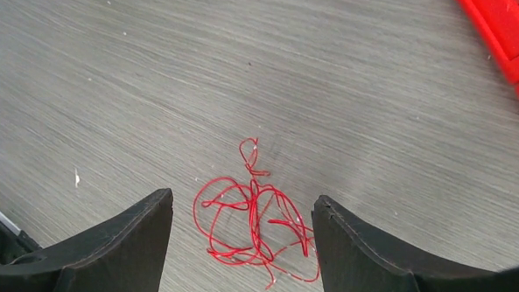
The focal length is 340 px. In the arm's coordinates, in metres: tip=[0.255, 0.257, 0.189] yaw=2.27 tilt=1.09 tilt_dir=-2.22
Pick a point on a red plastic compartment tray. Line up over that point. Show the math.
Red plastic compartment tray: at (489, 2)
Spot straight below the gripper: (318, 210)
Gap right in the picture ≈ 0.135 m
Gap up in the picture ≈ 0.145 m
Picture right, in the arm's axes = (cos(yaw), sin(yaw)) = (cos(2.27), sin(2.27)) = (-0.644, 0.765)
Picture up, in the arm's axes = (-sin(yaw), cos(yaw)) = (-0.765, -0.644)
Move = gap right × picture right + gap up × picture up = 0.135 × (-0.644, 0.765) + 0.145 × (-0.765, -0.644) = (-0.198, 0.010) m
New position = tip + move = (0.255, 0.257) + (-0.198, 0.010) = (0.057, 0.267) m
Length of the move = √((-0.198)² + 0.010²) = 0.198 m
Lined up to begin with (within 0.02 m)? 0.198 ≥ 0.02, so no
